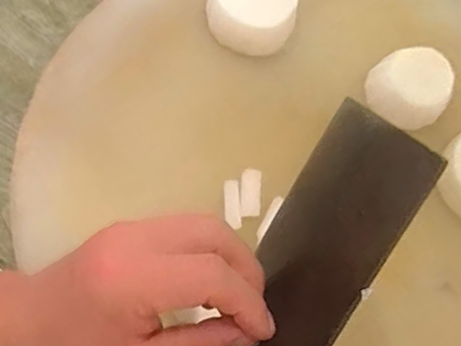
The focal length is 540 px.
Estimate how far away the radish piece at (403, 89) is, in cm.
39.5
